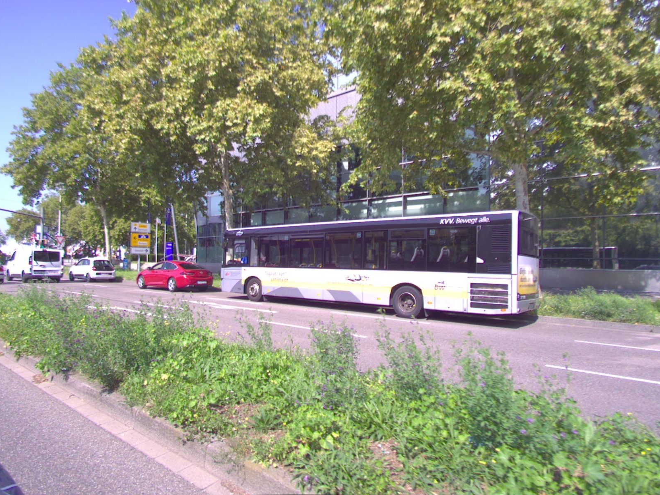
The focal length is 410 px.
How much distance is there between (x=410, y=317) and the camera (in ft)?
36.1

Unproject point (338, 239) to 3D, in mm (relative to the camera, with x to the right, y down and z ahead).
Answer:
(290, -290, 14442)

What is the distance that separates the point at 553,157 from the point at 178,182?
71.9 feet

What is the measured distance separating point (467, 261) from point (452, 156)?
840 cm

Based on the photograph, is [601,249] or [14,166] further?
[14,166]

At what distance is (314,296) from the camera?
12.9 m

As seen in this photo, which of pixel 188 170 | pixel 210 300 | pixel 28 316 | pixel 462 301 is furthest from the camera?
pixel 188 170

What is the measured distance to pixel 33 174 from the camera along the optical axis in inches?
1178

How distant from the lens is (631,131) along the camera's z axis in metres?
12.7

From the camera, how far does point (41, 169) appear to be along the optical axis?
2900cm

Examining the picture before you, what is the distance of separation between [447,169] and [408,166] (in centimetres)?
242

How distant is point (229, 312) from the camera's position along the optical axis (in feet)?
36.5

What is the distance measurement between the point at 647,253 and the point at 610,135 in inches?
320

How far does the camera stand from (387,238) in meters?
13.9

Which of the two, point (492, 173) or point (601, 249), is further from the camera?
point (492, 173)

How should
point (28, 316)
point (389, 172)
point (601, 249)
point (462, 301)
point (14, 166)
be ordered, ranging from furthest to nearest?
point (14, 166) > point (601, 249) > point (389, 172) > point (462, 301) > point (28, 316)

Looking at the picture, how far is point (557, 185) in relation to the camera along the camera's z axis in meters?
21.3

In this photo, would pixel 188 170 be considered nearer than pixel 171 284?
No

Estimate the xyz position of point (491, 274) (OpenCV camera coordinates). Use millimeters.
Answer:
(3729, 622, 9866)

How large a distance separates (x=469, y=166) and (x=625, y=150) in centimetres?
635

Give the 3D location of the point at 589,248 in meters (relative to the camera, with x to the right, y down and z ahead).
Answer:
(12.27, 0.03, 20.45)

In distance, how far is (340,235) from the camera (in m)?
14.6

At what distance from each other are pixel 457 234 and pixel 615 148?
209 inches
